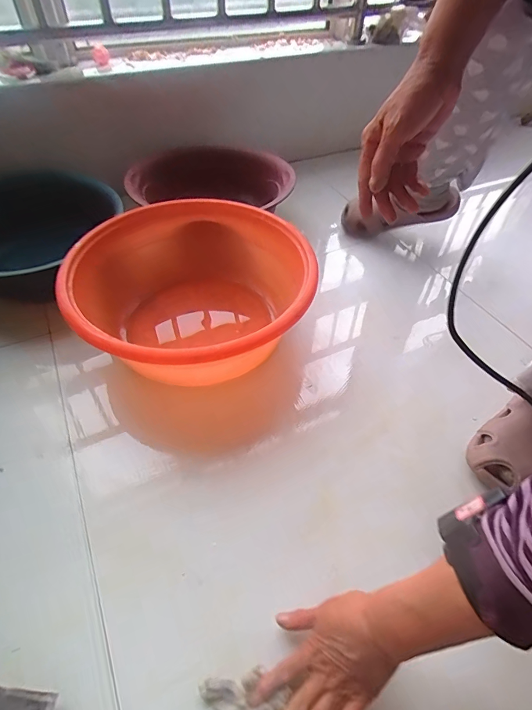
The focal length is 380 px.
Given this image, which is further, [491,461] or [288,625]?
[491,461]

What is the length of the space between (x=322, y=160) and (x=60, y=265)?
96.3cm

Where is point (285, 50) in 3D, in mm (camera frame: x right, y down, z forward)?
(52, -812, 1027)

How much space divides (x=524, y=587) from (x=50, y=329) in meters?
0.764

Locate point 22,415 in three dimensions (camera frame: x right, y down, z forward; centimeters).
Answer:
(-40.6, 10.1, 64.3)

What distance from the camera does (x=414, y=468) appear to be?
55.2cm

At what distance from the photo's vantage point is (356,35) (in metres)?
1.049

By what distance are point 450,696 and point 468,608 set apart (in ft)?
0.655

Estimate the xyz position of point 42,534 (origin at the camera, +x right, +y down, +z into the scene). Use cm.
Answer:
(-31.1, 25.0, 53.5)

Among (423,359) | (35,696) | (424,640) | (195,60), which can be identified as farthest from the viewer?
(195,60)

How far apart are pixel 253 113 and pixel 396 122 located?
0.857 meters

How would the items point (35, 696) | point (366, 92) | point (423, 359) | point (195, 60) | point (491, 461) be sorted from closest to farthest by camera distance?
point (35, 696)
point (491, 461)
point (423, 359)
point (195, 60)
point (366, 92)

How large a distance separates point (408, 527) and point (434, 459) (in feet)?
0.352

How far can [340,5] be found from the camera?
101.7 centimetres

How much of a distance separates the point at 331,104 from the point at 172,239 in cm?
76.1

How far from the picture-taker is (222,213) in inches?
29.48

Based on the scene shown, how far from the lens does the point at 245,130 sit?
42.10 inches

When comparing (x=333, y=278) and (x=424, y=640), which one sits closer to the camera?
(x=424, y=640)

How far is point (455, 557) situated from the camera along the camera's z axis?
301mm

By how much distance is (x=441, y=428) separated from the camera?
598mm

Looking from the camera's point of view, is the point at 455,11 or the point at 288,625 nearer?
the point at 455,11

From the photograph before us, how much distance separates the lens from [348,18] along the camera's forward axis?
40.26 inches

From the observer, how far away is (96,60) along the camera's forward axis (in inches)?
33.86
